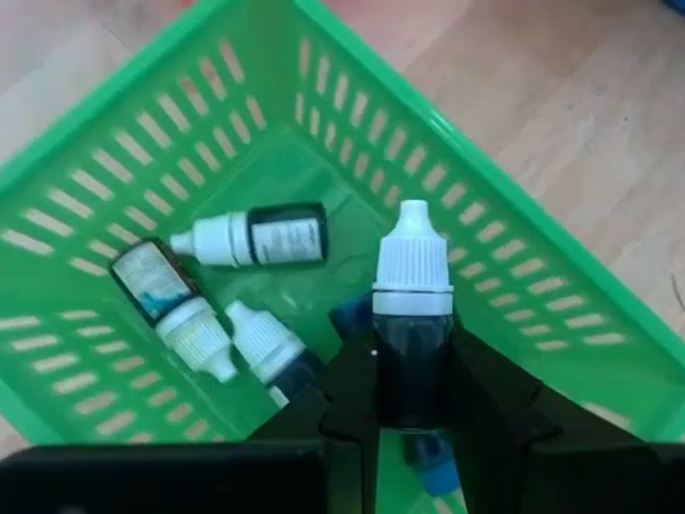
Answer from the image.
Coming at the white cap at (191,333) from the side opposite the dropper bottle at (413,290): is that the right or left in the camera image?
Left.

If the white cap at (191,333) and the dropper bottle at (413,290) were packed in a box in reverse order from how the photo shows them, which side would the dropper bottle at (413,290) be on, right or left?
Left.

